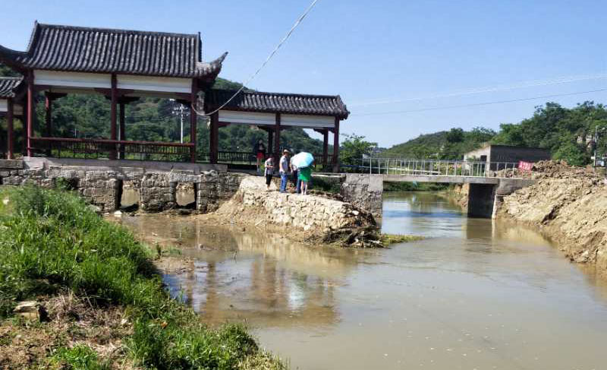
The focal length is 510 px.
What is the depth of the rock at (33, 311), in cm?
503.5
